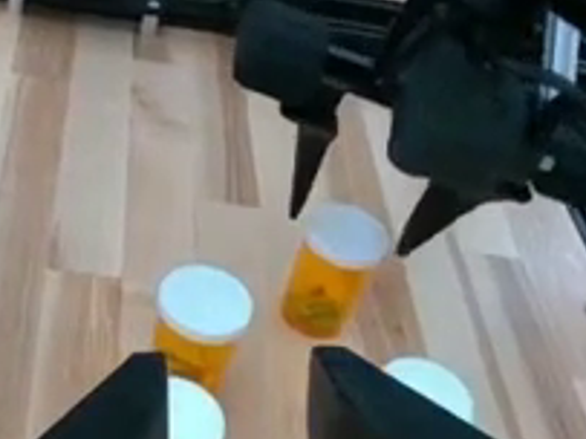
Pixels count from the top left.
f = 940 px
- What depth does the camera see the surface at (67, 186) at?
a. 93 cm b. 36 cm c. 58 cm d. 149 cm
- c
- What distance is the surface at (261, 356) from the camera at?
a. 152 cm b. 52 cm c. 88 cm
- b
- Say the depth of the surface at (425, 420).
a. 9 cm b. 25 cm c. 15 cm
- a
